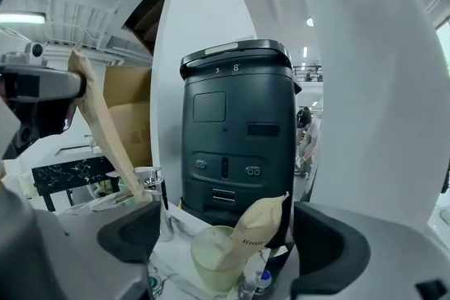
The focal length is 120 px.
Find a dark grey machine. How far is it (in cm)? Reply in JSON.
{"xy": [238, 123], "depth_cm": 46.7}
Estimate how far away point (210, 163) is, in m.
0.532
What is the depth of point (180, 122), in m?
0.810
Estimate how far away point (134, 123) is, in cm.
74.1
